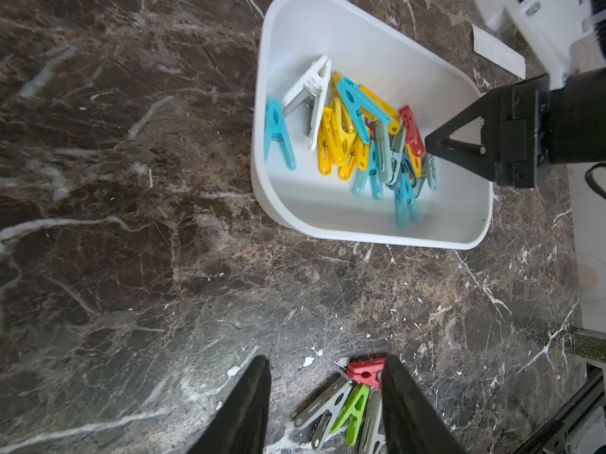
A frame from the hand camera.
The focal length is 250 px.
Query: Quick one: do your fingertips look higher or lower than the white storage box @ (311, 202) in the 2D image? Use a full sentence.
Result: In the 2D image, the fingertips appear lower than the white storage box @ (311, 202).
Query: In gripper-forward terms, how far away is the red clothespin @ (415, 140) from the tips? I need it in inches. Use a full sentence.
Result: To be level with the red clothespin @ (415, 140), the gripper must still advance 9.0 in.
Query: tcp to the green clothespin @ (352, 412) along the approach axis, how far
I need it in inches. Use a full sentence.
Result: The along-axis distance from the fingertips to the green clothespin @ (352, 412) works out to 2.9 in.
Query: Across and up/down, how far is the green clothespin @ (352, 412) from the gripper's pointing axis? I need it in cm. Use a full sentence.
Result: The alignment correction needed for the green clothespin @ (352, 412) in the gripper's frame is 2.6 cm right and 15.8 cm down.
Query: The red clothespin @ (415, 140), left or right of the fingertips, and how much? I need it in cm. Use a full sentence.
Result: In the left-right direction, the red clothespin @ (415, 140) is displaced from the claw by 10.1 cm right.
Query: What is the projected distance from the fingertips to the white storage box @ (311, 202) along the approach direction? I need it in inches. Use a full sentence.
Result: The approach-axis offset between the TCP and the white storage box @ (311, 202) is 6.1 in.
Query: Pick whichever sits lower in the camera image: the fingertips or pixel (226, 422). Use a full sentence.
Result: In the camera image, pixel (226, 422) appears lower than the fingertips.
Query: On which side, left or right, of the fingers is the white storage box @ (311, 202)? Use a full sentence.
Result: Relative to my fingers, the white storage box @ (311, 202) is on my left.
